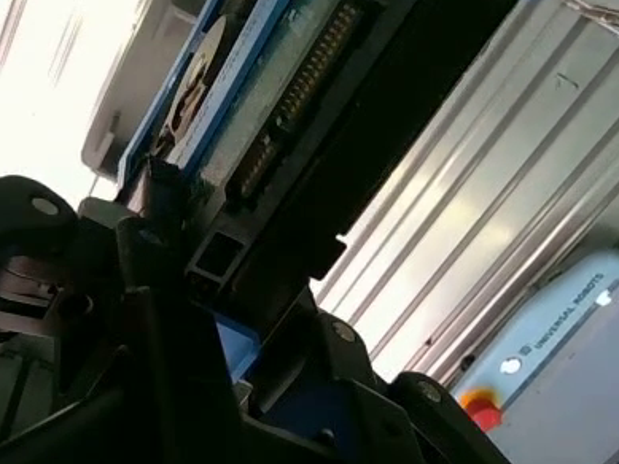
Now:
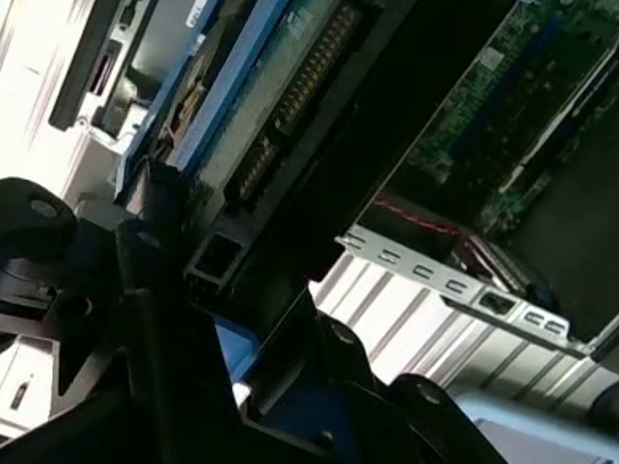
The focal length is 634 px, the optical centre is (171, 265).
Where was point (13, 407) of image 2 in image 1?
hidden
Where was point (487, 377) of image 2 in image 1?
[618, 239]
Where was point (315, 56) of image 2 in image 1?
on the gripper
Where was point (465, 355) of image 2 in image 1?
[595, 210]
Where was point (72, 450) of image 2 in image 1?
on the gripper
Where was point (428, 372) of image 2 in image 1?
[551, 233]
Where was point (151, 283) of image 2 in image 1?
on the gripper
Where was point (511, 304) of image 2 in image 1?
out of view
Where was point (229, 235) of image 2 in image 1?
moved
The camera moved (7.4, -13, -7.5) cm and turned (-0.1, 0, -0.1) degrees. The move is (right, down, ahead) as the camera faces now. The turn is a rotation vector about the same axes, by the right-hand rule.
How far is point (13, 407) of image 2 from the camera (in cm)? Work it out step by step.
In image 1: hidden, so can't triangulate
Estimated depth ≈ 62.2 cm
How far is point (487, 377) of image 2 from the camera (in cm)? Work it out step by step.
In image 1: (618, 239)
Lens distortion: too large to triangulate
Estimated depth ≈ 60.2 cm
